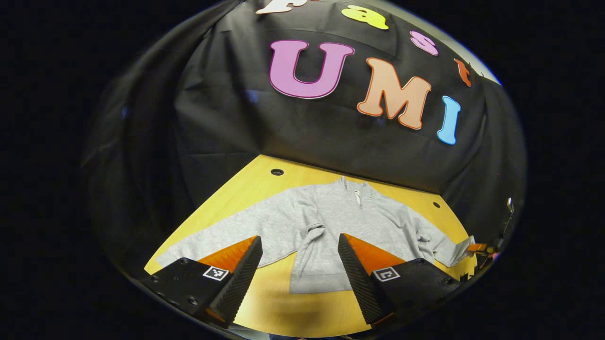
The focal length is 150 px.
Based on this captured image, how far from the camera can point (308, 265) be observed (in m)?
0.258

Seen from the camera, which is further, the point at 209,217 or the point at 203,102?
the point at 203,102

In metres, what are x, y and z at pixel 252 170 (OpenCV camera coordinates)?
(-0.194, -0.013, 0.566)

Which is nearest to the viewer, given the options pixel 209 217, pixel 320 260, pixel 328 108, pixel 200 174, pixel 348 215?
pixel 320 260

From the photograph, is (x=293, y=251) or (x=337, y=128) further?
(x=337, y=128)

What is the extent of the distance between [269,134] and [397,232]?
65.2 cm

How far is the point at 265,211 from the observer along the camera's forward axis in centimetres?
38.9

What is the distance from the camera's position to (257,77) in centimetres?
47.7

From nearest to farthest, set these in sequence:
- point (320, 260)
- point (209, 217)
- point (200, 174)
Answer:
1. point (320, 260)
2. point (209, 217)
3. point (200, 174)

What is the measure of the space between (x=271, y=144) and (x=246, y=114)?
0.641ft

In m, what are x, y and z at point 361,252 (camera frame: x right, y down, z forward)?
(0.047, 0.072, 0.099)

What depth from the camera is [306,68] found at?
433 mm

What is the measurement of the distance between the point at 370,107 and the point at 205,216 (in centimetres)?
67.3

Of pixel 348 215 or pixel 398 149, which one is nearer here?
pixel 348 215

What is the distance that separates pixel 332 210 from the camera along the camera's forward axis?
44.2cm

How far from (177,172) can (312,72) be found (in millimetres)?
769

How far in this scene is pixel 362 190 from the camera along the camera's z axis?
0.551 metres

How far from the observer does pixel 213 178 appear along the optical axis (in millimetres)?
670

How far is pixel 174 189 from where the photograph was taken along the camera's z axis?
0.535 m

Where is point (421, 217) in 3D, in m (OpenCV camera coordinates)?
(0.430, 0.181, 0.398)

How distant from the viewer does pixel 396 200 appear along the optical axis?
522 mm

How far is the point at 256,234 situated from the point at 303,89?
0.560 metres

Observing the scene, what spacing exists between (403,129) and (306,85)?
438 millimetres
